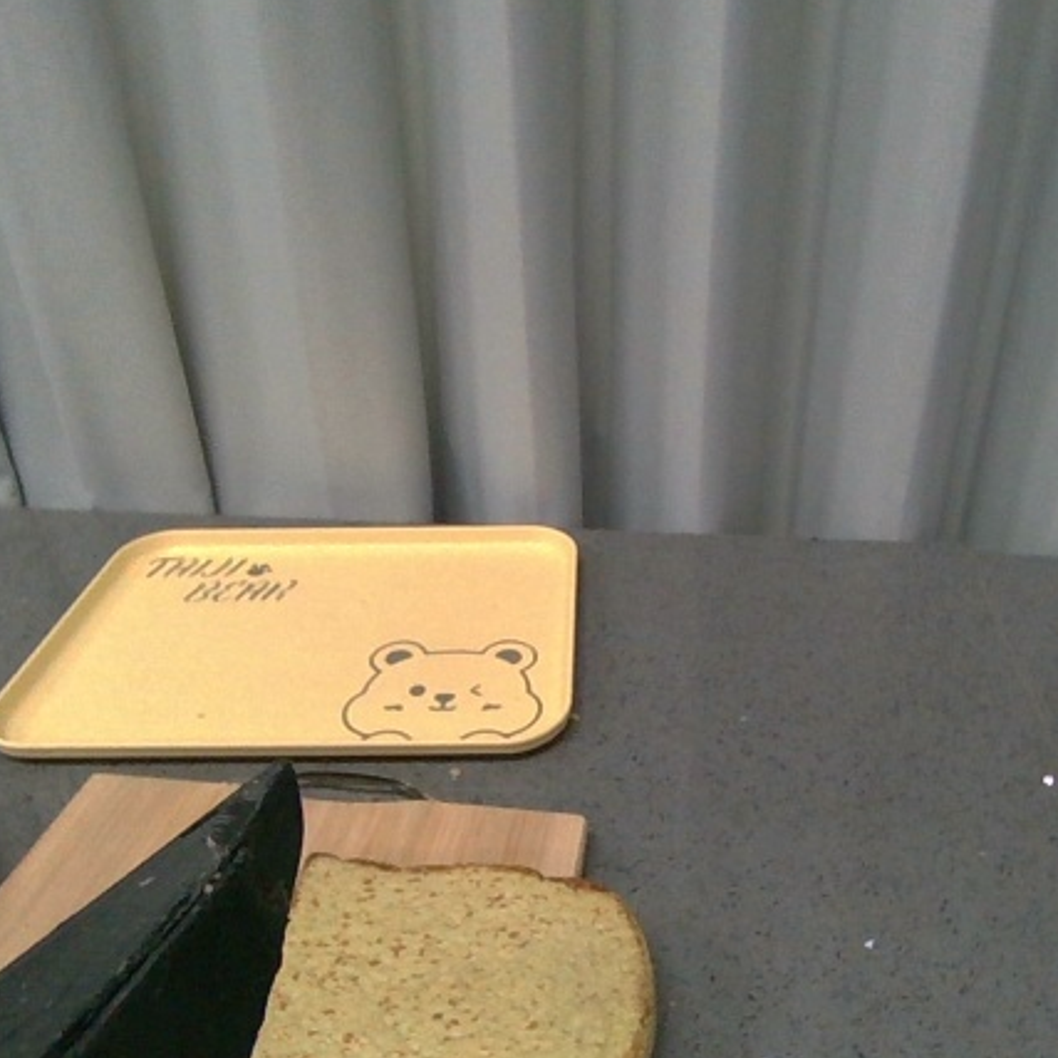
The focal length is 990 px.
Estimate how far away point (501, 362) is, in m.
0.672
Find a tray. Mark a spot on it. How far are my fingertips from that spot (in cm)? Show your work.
Where the fingertips would meet: at (683, 789), depth ≈ 10.0 cm
Tray: at (333, 640), depth ≈ 60.0 cm
Forward = object depth - fingertip depth = 60.0 - 10.0 = 50.0 cm
Right of the fingertips ≈ -17.4 cm
Down from the fingertips ≈ 2.2 cm
Straight-line distance = sqrt(forward^2 + right^2 + down^2) = sqrt(50.0^2 + (-17.4)^2 + 2.2^2) = 53.0 cm
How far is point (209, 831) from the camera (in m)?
0.085
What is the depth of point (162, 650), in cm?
59.2
